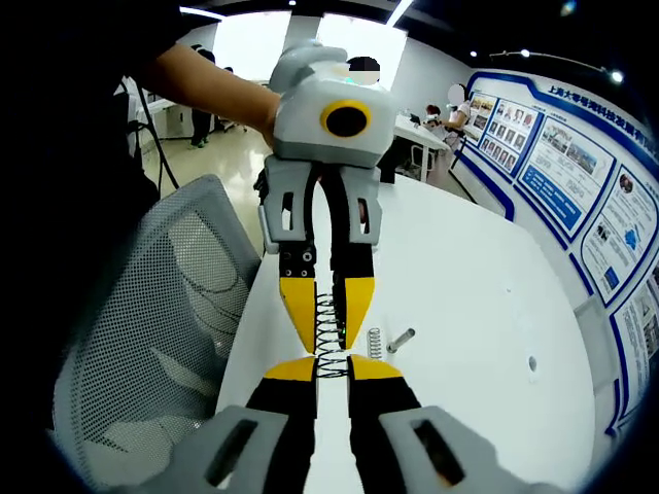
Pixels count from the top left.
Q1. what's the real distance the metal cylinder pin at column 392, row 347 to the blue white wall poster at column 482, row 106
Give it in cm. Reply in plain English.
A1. The metal cylinder pin at column 392, row 347 and the blue white wall poster at column 482, row 106 sit about 433.0 centimeters from each other.

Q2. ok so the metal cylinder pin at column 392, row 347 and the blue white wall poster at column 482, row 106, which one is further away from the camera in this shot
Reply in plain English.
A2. When the metal cylinder pin at column 392, row 347 and the blue white wall poster at column 482, row 106 are compared by camera distance, the farther is the blue white wall poster.

